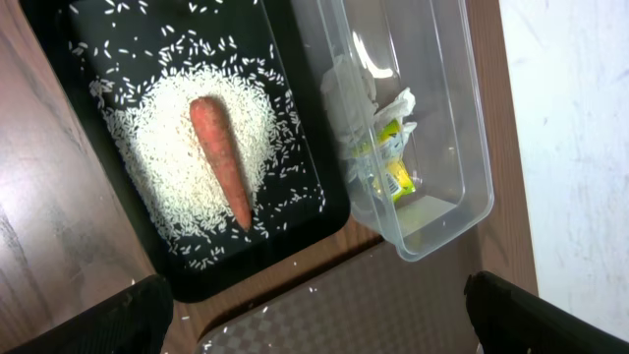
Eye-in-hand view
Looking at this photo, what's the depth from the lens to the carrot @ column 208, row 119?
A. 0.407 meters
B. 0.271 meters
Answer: B. 0.271 meters
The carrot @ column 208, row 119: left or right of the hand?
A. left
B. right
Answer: A. left
